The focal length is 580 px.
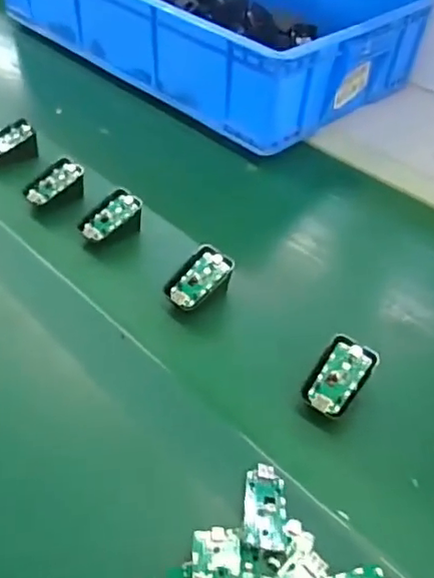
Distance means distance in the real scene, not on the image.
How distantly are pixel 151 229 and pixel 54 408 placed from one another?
0.227 metres

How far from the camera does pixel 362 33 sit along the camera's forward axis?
0.736 m

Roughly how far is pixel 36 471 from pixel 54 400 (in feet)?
0.202

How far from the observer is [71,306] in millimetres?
583

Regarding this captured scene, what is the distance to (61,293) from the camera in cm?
59.3

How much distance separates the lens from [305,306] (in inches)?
40.01

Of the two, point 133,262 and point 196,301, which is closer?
point 196,301

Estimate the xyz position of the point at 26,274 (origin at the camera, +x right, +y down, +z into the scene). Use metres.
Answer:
(-0.199, -0.015, 0.606)

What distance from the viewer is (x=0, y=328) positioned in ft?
1.861

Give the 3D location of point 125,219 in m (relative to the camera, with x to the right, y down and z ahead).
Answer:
(-0.099, -0.076, 0.626)

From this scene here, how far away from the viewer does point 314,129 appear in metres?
0.800

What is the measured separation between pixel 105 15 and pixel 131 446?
645 millimetres

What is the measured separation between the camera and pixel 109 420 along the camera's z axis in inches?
20.96

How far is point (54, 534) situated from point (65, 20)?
0.767 m

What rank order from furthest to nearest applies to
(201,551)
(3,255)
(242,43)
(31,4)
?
1. (31,4)
2. (242,43)
3. (3,255)
4. (201,551)

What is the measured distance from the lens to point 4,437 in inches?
20.43

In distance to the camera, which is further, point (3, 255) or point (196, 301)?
point (3, 255)

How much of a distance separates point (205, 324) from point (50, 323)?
0.153 metres

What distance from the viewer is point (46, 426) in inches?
20.79

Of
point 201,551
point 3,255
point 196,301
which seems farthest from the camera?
point 3,255

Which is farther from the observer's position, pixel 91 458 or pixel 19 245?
pixel 19 245

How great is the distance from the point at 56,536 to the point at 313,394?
246 mm

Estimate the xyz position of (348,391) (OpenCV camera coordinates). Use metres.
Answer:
(0.110, 0.085, 0.489)
